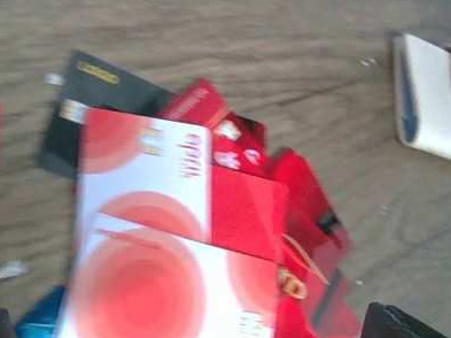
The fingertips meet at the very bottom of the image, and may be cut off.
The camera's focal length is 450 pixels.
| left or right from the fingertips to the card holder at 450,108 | right |
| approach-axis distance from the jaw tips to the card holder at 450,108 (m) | 0.201 |
